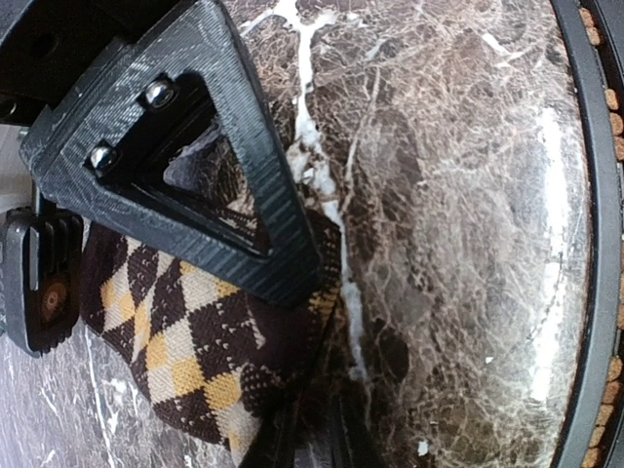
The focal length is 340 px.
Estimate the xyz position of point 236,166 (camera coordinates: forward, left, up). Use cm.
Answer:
(12.9, 2.7, 2.7)

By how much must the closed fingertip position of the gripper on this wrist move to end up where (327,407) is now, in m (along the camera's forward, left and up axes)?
(0.005, -0.005, -0.001)

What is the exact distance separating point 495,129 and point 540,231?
0.109 ft

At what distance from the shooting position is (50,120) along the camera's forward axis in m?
0.063

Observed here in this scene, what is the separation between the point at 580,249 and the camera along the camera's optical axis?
7.1cm

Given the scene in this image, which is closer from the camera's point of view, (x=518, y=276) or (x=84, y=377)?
(x=518, y=276)

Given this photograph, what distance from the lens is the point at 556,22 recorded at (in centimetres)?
7.7

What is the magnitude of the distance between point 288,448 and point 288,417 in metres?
0.013

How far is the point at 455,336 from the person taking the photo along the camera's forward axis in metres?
0.085

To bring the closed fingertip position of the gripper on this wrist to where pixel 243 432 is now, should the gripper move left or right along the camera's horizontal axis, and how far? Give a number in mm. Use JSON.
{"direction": "left", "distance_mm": 22}

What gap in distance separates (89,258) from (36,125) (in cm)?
9.7

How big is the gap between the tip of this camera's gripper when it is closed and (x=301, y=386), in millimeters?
10

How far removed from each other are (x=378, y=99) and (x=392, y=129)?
0.041 ft

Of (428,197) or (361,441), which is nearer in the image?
(361,441)

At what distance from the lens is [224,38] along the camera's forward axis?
0.200 feet

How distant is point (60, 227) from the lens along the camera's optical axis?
0.092m

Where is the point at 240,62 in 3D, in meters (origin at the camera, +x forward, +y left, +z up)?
(0.064, 0.013, 0.037)

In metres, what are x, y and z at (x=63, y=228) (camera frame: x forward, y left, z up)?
(0.093, 0.081, 0.002)

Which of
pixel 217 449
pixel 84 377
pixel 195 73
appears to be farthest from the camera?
pixel 84 377

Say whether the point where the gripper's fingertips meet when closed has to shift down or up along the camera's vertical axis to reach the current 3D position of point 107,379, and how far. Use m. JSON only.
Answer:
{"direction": "down", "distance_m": 0.029}

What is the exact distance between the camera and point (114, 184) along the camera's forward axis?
0.075 m

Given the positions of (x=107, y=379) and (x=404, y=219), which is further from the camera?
(x=107, y=379)

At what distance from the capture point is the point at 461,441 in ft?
0.256

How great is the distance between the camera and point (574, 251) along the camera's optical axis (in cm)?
7.2

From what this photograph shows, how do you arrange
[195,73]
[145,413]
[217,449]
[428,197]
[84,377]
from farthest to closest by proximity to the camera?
1. [84,377]
2. [145,413]
3. [217,449]
4. [428,197]
5. [195,73]

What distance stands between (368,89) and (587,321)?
10.1cm

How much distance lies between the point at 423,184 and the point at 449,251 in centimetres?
2.1
